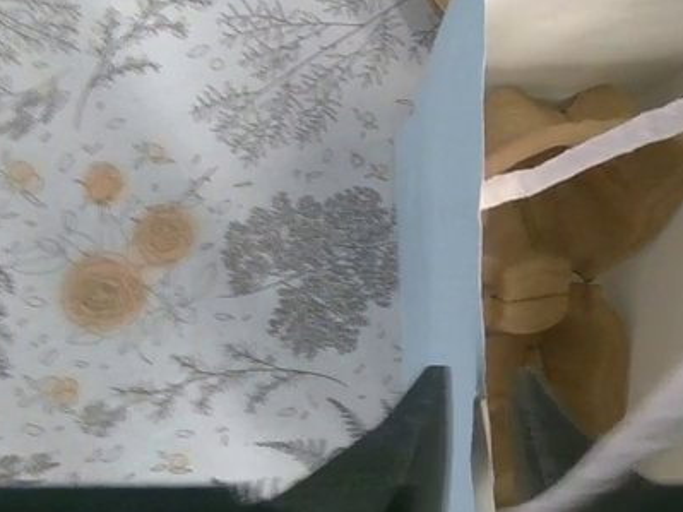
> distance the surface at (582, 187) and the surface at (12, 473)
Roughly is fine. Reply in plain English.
The direct distance between the surface at (582, 187) and the surface at (12, 473) works out to 309 mm.
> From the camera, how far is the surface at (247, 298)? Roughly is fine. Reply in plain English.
The estimated depth of the surface at (247, 298) from the camera is 401 mm.
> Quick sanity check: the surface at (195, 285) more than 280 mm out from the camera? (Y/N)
Y
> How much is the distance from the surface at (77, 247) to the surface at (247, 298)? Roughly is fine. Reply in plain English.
The real-world distance between the surface at (77, 247) and the surface at (247, 298) is approximately 86 mm.
